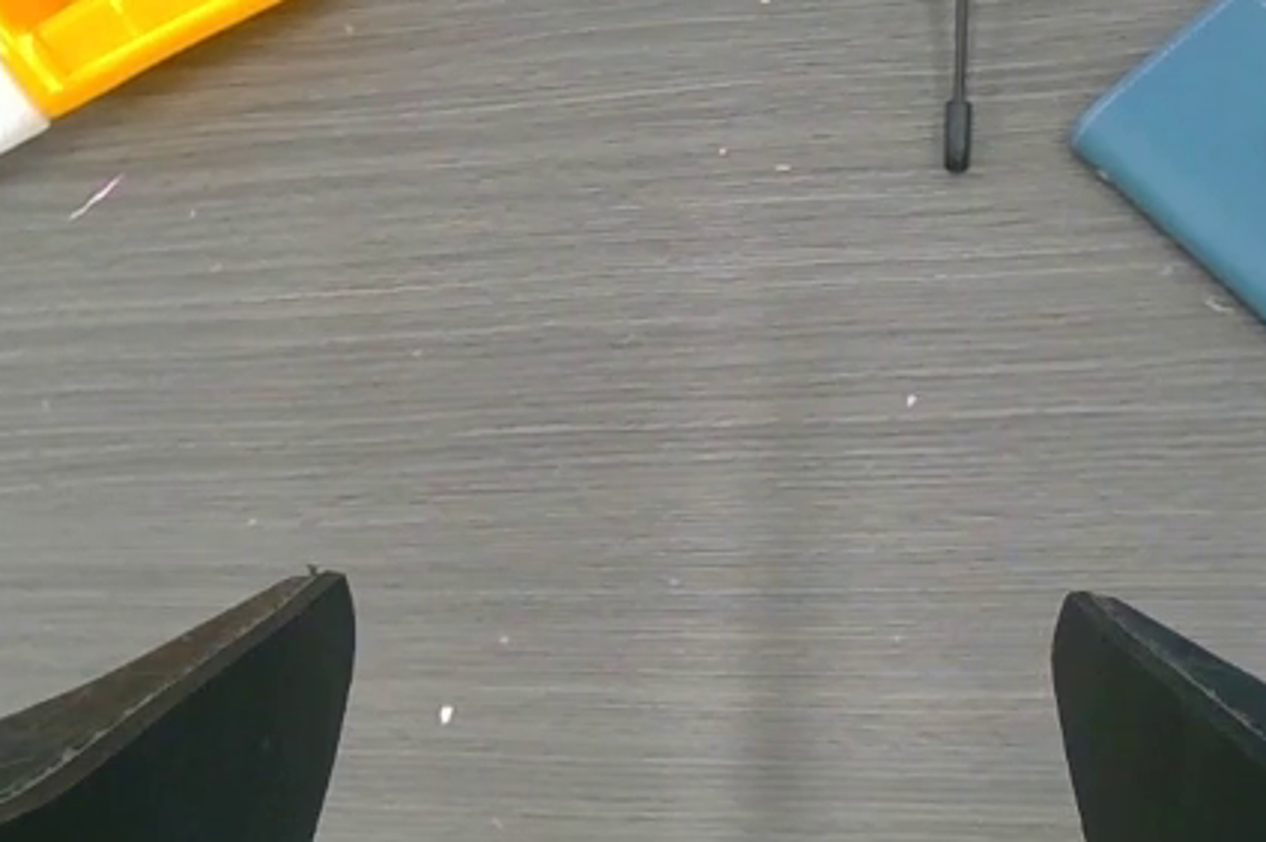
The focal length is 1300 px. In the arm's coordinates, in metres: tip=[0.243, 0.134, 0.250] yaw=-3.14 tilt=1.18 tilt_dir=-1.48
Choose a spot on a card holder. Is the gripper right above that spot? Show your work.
Card holder: pixel (1264, 141)
Spot straight below the gripper: (884, 766)
Gap right in the image ≈ 0.119 m
Gap up in the image ≈ 0.177 m
Image right, in the arm's axes = (cos(yaw), sin(yaw)) = (cos(-3.14), sin(-3.14)) = (-1.000, -0.002)
Image up, in the arm's axes = (-sin(yaw), cos(yaw)) = (0.002, -1.000)
Move = gap right · image right + gap up · image up = 0.119 · (-1.000, -0.002) + 0.177 · (0.002, -1.000) = (-0.119, -0.177) m
Target = tip + move = (0.243, 0.134) + (-0.119, -0.177) = (0.124, -0.043) m
Length of the move = √((-0.119)² + (-0.177)²) = 0.213 m
Lined up (within 0.02 m)? 0.213 ≥ 0.02, so no
